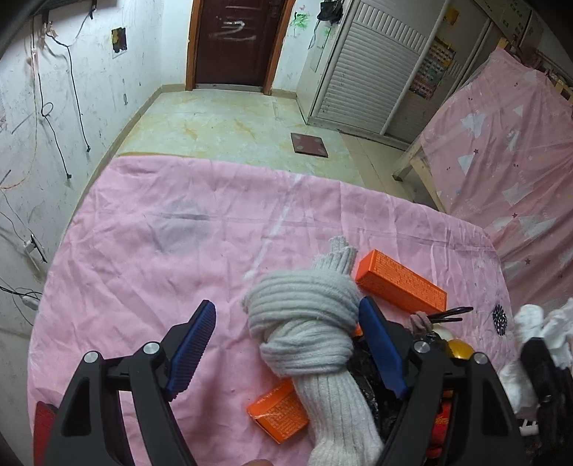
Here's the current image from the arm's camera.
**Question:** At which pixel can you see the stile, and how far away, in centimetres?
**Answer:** no stile in this image

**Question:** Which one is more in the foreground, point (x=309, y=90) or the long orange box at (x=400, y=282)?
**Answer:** long orange box at (x=400, y=282)

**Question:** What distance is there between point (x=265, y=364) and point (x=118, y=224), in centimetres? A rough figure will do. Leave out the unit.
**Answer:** 16

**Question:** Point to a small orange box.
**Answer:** (x=278, y=410)

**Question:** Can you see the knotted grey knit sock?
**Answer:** yes

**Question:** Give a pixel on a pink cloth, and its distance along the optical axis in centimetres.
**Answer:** (x=166, y=251), 15 cm

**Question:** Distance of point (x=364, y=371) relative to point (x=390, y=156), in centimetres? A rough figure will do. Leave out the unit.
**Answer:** 221

